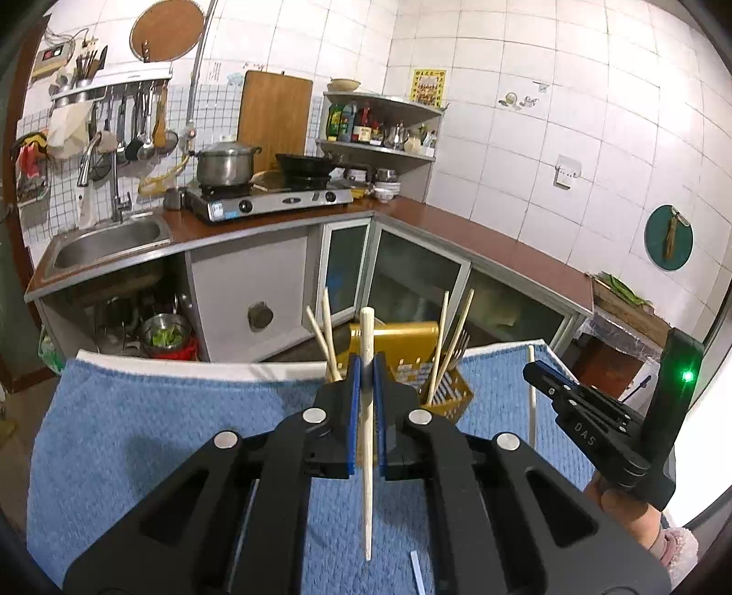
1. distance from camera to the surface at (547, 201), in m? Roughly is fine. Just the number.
1.26
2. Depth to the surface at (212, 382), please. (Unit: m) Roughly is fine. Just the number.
0.37
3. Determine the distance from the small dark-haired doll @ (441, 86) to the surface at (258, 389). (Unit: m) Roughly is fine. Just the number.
not in the image
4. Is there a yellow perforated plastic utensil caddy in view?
yes
